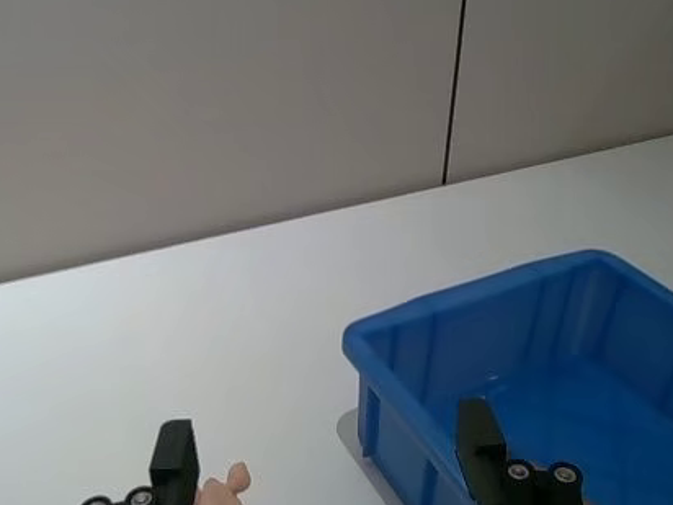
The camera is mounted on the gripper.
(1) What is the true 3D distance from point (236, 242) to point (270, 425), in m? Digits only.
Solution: 0.181
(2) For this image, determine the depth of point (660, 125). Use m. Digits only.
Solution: 0.723
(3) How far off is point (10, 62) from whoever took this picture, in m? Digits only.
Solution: 0.391
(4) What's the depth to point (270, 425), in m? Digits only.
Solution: 0.354
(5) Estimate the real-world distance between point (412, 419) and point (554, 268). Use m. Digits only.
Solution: 0.145
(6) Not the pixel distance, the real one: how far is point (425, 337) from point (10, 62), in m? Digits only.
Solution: 0.306
